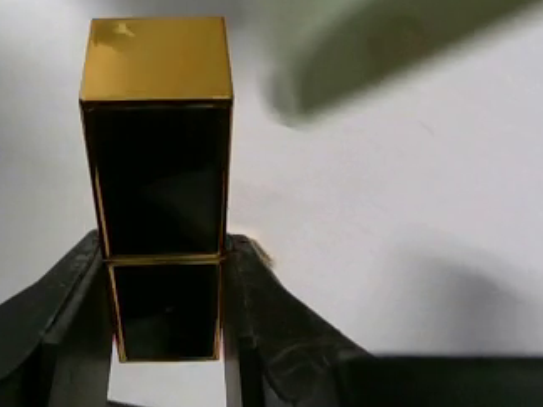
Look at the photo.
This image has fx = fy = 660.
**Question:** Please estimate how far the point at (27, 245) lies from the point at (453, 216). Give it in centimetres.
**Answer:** 23.4 cm

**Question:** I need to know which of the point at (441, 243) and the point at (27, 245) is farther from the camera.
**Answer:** the point at (441, 243)

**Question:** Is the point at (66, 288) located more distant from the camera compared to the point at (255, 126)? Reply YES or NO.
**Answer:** NO

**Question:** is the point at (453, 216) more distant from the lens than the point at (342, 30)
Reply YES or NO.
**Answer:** YES

